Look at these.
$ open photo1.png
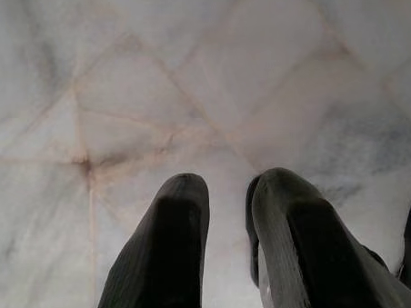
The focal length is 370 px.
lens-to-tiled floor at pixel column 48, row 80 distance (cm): 67.8
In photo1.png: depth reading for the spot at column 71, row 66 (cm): 67.3
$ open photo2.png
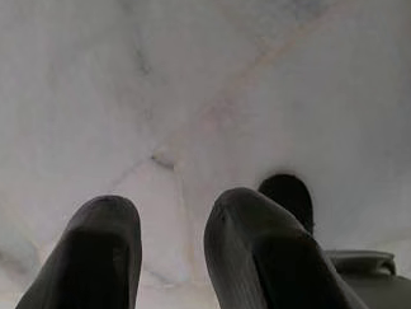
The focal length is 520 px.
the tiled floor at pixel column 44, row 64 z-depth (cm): 67.8
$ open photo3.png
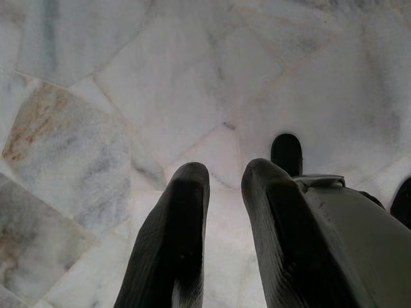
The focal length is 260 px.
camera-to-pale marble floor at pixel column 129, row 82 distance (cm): 69.4
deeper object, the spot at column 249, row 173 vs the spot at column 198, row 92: spot at column 198, row 92
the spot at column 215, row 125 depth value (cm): 66.4
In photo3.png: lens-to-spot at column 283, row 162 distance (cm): 62.8
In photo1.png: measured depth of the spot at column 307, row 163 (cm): 64.7
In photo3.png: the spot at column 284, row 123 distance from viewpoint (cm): 63.3
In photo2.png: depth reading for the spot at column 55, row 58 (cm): 67.8
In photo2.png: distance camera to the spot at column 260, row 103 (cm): 66.8
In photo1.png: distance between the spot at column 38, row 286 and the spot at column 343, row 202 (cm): 58.4
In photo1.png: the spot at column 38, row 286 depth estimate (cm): 69.7
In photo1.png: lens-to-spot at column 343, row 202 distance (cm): 64.6
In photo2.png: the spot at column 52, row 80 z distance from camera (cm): 67.8
